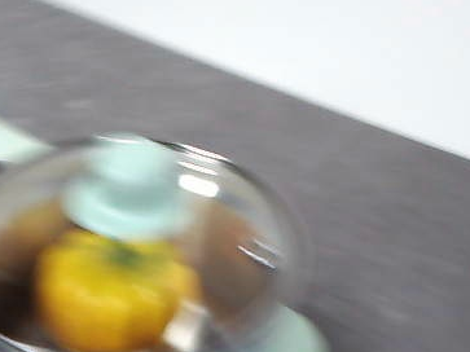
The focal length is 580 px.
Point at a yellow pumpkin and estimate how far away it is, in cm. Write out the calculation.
Location: (109, 295)
Edges: (36, 286), (179, 306)
Apparent span = sqrt((179 - 36)^2 + (306 - 286)^2) = 144 px
Actual span ≈ 7.6 cm
Distance from the camera = focal length * actual span / apparent span = 580 * 7.6 / 144 = 30.6 cm
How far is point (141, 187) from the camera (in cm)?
23.2
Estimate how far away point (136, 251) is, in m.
0.307
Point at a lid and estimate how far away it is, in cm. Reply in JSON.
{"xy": [121, 254], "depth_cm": 30.6}
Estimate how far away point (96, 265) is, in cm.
29.9
